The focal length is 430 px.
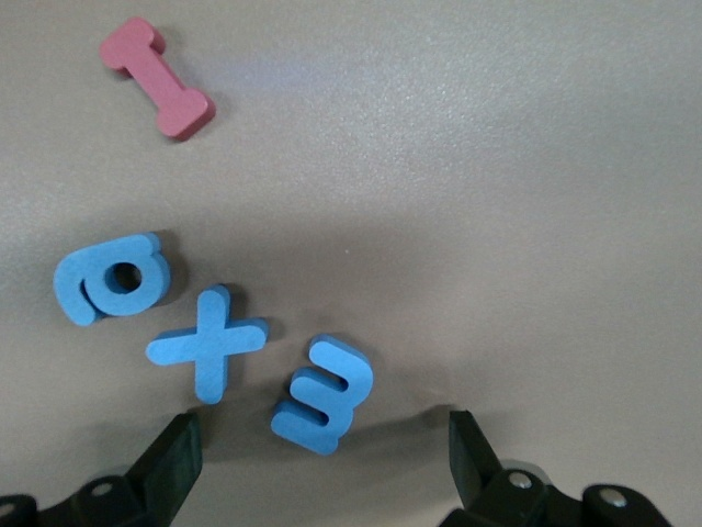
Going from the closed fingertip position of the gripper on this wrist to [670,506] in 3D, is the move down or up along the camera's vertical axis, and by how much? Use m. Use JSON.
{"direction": "down", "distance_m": 0.032}

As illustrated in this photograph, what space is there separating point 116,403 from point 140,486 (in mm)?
43

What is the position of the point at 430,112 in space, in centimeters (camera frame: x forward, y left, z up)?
(13.3, -2.4, 4.8)

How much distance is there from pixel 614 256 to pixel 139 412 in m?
0.171

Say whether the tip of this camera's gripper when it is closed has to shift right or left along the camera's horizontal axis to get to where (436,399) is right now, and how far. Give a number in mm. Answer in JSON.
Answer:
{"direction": "right", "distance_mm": 40}

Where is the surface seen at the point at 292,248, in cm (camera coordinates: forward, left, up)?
(13.8, 2.0, 0.5)

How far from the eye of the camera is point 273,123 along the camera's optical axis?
0.132 meters

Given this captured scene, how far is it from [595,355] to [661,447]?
0.047 m

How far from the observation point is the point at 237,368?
0.144 meters

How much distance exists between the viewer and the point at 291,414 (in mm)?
141

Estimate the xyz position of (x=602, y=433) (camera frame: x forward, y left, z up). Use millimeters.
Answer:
(155, -92, -62)

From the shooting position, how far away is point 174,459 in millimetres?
127

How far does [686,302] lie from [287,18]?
16.3 cm

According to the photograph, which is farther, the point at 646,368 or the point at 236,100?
the point at 646,368

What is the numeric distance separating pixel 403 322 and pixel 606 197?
0.260ft

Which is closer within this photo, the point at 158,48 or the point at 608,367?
the point at 158,48

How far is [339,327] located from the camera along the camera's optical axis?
14.4 centimetres

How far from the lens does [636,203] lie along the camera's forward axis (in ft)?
0.462

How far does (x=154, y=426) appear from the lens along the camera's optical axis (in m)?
0.146

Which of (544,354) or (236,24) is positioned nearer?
(236,24)

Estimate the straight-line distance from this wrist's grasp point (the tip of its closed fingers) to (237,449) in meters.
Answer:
0.034

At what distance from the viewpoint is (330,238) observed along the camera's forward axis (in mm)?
138

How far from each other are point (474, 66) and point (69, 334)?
0.157 meters

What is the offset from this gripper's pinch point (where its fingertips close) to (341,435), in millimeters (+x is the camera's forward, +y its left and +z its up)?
(-21, -7, 3)

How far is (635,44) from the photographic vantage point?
0.434ft
